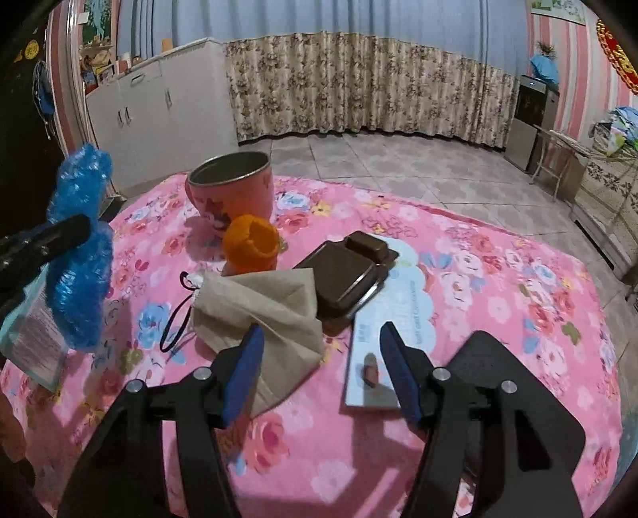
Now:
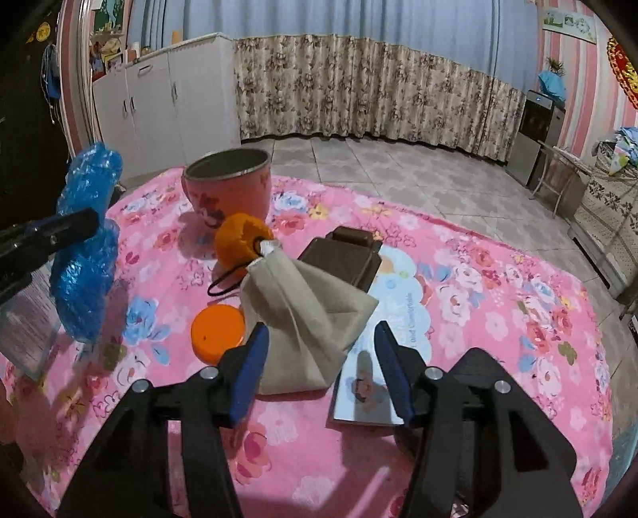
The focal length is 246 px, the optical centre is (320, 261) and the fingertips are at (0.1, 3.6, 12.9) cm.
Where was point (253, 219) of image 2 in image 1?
[259, 219]
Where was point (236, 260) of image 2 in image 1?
[245, 260]
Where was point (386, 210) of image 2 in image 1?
[386, 203]
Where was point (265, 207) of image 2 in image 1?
[269, 207]
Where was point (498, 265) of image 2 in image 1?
[498, 250]
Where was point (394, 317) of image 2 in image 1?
[398, 304]
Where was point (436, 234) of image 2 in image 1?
[436, 223]
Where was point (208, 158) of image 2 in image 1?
[209, 164]
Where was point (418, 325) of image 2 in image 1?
[422, 312]
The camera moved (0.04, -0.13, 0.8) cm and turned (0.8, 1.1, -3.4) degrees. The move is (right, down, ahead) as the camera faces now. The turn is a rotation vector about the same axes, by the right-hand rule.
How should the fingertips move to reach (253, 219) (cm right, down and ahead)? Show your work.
Same point in image 1: (259, 219)
Lens distortion: small
Without the rotation = (259, 219) rotated by (-0.8, -1.1, 3.4) degrees = (257, 219)
Parallax in x = 257 − 253 = 4 px, too small to triangulate
Estimated depth ≈ 17.1 cm
Right of the camera ≈ -4.8 cm
Down from the camera ≈ -3.1 cm
From the fingertips = (right, down, depth) − fingertips = (-4.8, -3.1, 17.1) − (0.1, 3.6, 12.9) = (-4.9, -6.7, 4.2) cm
Would the fingertips close on that exact spot? no
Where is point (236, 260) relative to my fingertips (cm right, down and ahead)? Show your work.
Same point in image 1: (245, 260)
Lens distortion: small
Without the rotation = (245, 260) rotated by (-0.8, -1.1, 3.4) degrees = (240, 259)
Parallax in x = 240 − 236 = 4 px, too small to triangulate
Estimated depth ≈ 16.6 cm
Right of the camera ≈ -5.9 cm
Down from the camera ≈ -0.1 cm
From the fingertips = (right, down, depth) − fingertips = (-5.9, -0.1, 16.6) − (0.1, 3.6, 12.9) = (-6.0, -3.7, 3.7) cm
Would the fingertips close on that exact spot? no
